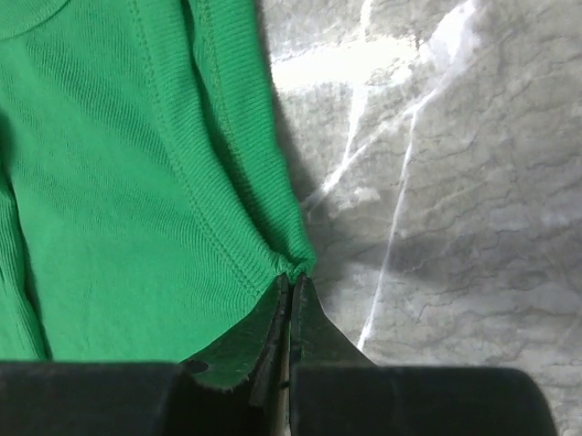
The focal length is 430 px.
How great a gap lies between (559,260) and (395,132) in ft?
0.21

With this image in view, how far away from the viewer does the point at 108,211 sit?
0.20 metres

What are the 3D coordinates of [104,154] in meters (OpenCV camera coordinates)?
(-0.078, -0.026, 0.185)

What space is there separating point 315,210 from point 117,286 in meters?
0.11

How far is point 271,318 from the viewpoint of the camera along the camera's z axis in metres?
0.10

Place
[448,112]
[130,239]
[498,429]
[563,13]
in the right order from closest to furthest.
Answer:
[498,429], [563,13], [448,112], [130,239]

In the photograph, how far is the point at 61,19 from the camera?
17.5 cm

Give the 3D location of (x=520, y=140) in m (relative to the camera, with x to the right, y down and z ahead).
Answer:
(0.066, -0.022, 0.123)

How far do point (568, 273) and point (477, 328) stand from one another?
0.04 meters

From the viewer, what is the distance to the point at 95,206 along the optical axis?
0.20 m

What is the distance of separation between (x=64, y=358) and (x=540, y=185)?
264 mm

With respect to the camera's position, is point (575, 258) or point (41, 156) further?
point (41, 156)

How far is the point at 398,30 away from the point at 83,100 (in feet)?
0.42

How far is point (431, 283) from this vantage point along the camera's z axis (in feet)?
0.49

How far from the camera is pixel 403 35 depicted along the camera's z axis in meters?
0.13

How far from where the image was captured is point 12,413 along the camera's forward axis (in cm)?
3.2

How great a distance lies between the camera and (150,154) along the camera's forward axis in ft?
0.57

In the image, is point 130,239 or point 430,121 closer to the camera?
point 430,121

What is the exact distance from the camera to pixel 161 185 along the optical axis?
17.7cm

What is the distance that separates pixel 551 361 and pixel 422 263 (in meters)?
0.05

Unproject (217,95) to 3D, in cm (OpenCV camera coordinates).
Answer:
(-2.5, -4.2, 15.1)

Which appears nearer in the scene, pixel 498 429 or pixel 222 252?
pixel 498 429

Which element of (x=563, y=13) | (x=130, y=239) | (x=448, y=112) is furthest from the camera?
(x=130, y=239)
